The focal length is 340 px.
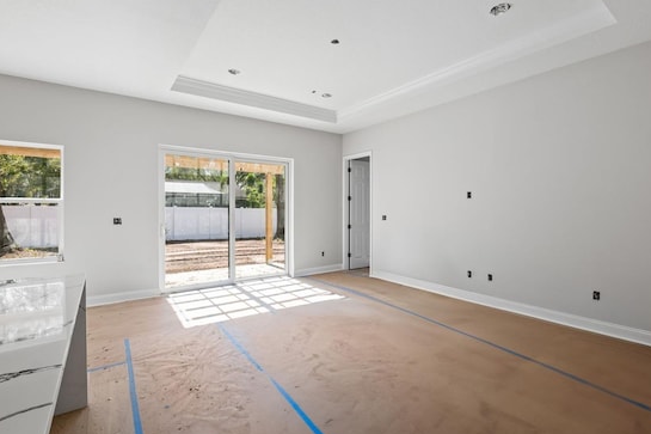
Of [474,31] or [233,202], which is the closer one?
[474,31]

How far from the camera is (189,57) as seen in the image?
4.01 meters

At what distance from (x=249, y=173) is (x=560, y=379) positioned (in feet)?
17.3

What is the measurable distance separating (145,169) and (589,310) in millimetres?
5983

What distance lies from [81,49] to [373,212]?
15.9 feet

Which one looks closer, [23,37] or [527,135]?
[23,37]

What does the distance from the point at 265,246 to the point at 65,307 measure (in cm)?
486

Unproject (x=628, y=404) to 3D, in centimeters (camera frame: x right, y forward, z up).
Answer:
(211, 230, -130)

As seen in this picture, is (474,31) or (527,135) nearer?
(474,31)

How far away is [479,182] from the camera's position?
15.3ft

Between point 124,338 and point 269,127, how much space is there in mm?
4030

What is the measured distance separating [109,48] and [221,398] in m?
3.44

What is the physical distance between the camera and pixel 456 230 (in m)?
4.98

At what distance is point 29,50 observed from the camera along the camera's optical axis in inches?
140

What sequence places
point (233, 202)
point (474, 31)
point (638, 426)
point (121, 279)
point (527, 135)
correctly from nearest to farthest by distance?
1. point (638, 426)
2. point (474, 31)
3. point (527, 135)
4. point (121, 279)
5. point (233, 202)

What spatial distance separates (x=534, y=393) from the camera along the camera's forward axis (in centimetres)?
246

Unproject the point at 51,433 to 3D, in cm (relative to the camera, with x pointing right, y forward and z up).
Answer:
(-169, 225, -134)

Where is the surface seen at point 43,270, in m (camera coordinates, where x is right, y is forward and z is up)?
(-3.51, 4.47, -0.66)

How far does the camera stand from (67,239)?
460cm

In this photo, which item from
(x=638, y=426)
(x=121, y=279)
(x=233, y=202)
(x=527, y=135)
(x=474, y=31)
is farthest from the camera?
(x=233, y=202)

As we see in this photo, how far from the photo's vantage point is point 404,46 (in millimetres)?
3579

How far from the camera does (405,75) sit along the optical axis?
4.41m

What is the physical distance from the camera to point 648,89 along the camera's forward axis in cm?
315
